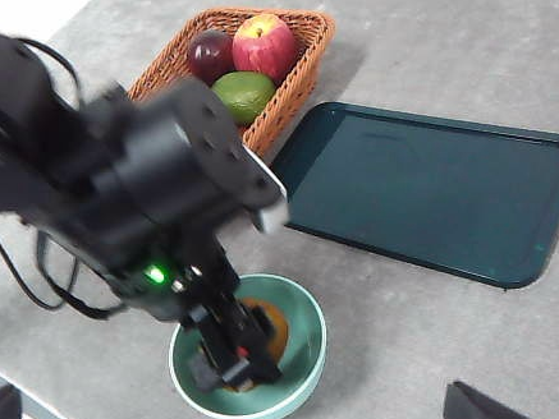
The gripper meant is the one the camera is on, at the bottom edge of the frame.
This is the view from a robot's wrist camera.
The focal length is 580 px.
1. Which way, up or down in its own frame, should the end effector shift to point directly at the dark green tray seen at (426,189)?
down
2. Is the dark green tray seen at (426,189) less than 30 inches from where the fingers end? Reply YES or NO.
YES
